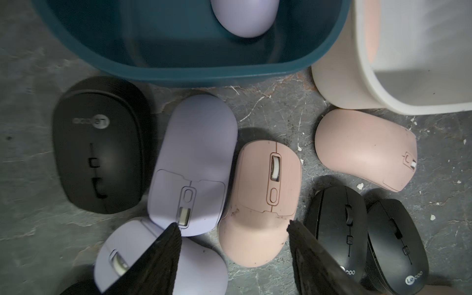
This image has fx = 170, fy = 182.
Q: If the gripper moved left, as seen from its wrist camera, would that carry it toward the black mouse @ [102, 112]?
A: yes
Q: To find the black mouse in a copy of this photo flipped top-to-bottom, should you look on the right or left?
A: left
Q: Were the photo reflected across its horizontal midline, where would the white bin @ [417, 79] end up, left or right?
A: right
Q: Which half of a non-mirrored copy of this photo contains the part of the white bin @ [417, 79], left or right?
A: right
